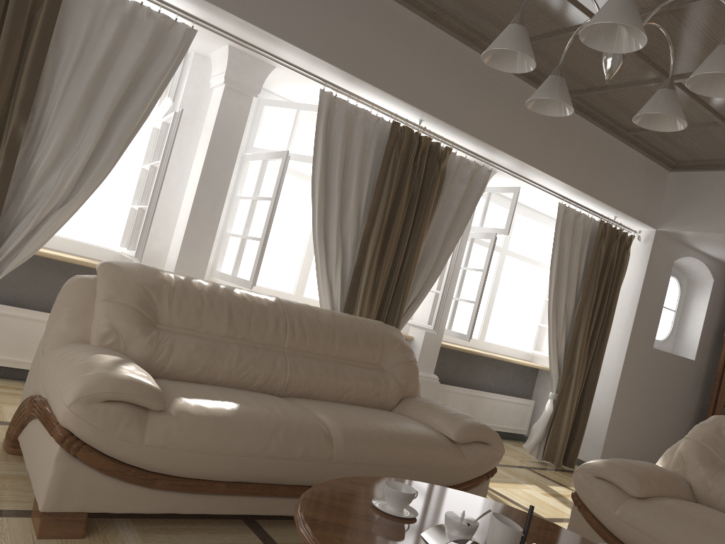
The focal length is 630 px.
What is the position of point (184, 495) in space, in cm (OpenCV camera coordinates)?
(-65, 81, 228)

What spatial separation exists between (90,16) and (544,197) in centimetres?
398

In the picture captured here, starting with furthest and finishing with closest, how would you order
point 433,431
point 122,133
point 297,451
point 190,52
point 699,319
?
1. point 699,319
2. point 190,52
3. point 122,133
4. point 433,431
5. point 297,451

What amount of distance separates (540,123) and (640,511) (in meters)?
2.97

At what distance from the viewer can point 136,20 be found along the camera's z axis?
329cm

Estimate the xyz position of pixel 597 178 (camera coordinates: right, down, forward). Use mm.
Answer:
(1965, -783, 5241)

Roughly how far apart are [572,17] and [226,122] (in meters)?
2.18

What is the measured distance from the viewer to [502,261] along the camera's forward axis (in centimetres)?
616

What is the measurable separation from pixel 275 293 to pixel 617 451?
3540 millimetres

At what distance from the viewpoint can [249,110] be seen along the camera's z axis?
4047mm

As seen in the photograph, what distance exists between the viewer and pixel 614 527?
2844mm

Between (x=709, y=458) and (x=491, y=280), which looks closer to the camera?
(x=709, y=458)

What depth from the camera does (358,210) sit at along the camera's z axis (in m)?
4.17

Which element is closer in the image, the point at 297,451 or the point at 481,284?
the point at 297,451

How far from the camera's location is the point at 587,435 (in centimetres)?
587

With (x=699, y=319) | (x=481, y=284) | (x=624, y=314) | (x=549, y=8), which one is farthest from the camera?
(x=699, y=319)

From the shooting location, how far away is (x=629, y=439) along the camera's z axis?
5.94 metres

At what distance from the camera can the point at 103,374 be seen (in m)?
2.11

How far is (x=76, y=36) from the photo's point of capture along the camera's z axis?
10.3 feet

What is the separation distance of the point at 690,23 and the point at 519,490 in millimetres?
3070

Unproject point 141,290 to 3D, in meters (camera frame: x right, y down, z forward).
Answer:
(-0.96, 0.08, 2.72)

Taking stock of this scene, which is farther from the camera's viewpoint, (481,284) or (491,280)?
(491,280)

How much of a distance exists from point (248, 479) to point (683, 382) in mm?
5441
